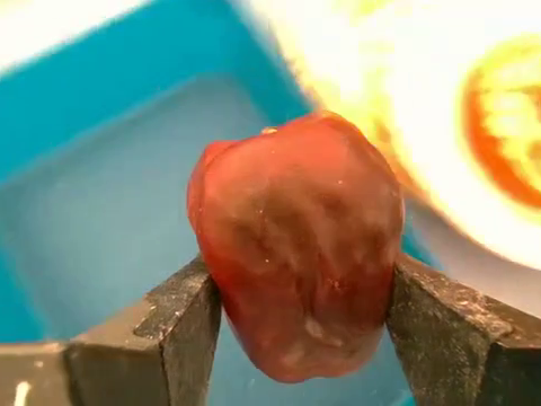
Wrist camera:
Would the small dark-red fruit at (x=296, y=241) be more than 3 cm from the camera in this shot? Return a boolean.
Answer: true
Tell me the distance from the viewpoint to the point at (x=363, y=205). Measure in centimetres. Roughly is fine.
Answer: 8 cm
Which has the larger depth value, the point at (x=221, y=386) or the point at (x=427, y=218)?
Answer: the point at (x=427, y=218)
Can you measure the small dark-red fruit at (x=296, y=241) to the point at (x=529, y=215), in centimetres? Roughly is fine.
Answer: 20 cm
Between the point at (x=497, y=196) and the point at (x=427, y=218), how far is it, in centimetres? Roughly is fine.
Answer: 4 cm
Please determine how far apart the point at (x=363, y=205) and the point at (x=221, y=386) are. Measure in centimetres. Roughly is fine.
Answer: 16 cm
